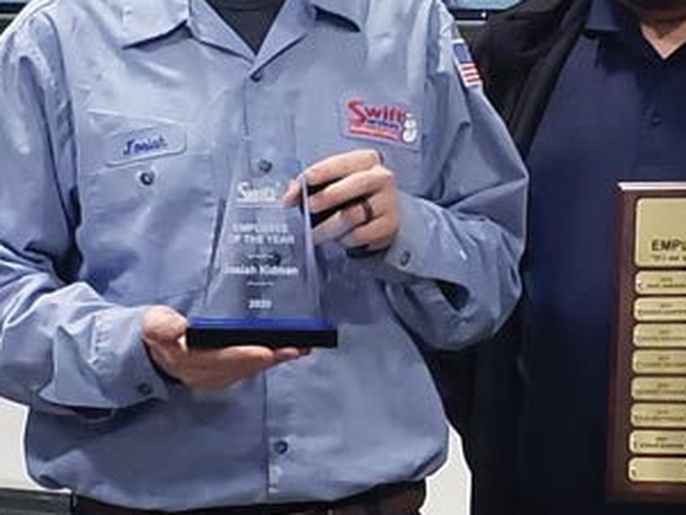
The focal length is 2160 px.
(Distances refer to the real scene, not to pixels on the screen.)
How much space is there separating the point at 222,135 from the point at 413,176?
0.73 ft

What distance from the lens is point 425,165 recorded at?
95.3 inches

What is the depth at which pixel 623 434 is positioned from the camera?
7.42ft

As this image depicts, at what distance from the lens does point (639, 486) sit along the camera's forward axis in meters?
2.24

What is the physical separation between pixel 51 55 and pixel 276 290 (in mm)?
367

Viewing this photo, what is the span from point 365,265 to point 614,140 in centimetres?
30

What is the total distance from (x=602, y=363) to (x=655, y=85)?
1.01ft

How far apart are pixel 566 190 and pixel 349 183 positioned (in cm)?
31

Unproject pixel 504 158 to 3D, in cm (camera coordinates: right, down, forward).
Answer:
(18, -11, 239)

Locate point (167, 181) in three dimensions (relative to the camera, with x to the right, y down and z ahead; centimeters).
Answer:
(-18, -8, 232)

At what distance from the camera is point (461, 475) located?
5.19 metres

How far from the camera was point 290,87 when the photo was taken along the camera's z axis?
237cm

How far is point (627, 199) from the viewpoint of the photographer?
2.26m

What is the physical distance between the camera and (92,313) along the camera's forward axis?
7.35 ft

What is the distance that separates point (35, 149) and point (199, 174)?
18 centimetres

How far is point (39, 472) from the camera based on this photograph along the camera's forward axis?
2379 millimetres

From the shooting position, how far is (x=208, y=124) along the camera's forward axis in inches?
91.8

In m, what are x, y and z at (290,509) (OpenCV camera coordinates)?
(-0.06, 0.27, 2.33)
